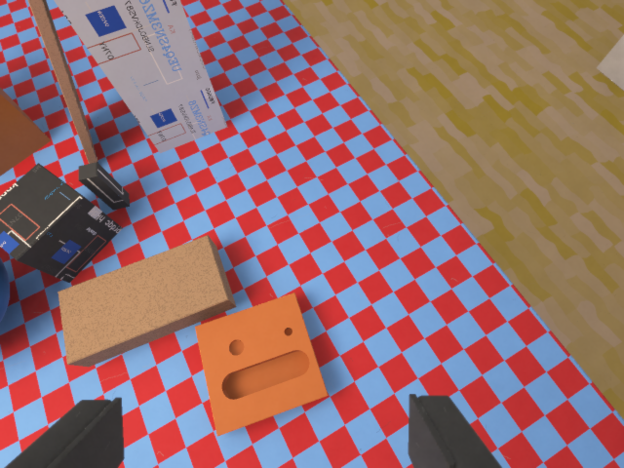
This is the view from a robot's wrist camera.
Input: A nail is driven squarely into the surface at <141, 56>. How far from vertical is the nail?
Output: About 90 degrees.
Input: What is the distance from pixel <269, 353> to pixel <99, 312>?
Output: About 0.13 metres.
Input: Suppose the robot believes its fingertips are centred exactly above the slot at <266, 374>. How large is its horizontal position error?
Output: About 0.03 metres.
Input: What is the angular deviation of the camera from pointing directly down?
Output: About 24 degrees.
